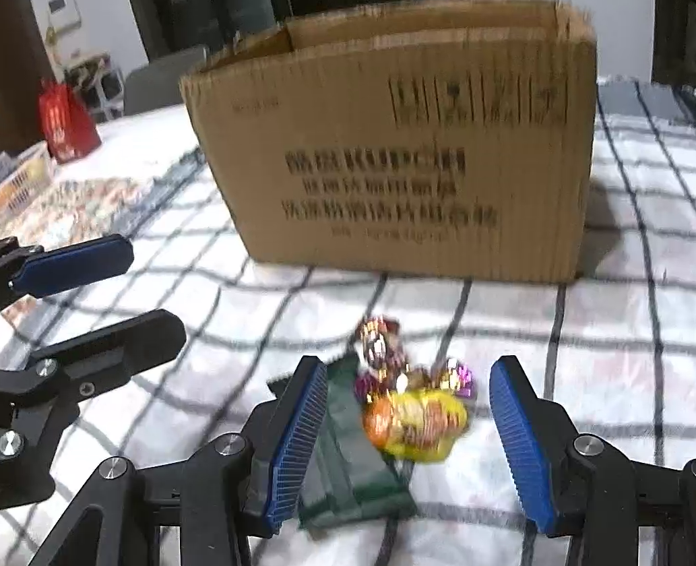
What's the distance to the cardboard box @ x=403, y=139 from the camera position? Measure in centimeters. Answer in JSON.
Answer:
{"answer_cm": 19.4}
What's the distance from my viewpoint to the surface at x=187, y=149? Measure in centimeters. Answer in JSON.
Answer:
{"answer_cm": 57.7}
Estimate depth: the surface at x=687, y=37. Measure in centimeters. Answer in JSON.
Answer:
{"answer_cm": 185.8}
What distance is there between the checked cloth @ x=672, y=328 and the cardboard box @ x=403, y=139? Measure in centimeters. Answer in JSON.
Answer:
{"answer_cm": 18.6}
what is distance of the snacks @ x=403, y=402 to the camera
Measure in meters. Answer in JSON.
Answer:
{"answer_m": 0.185}
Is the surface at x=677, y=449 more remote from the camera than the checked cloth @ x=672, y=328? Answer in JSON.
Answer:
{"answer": false}
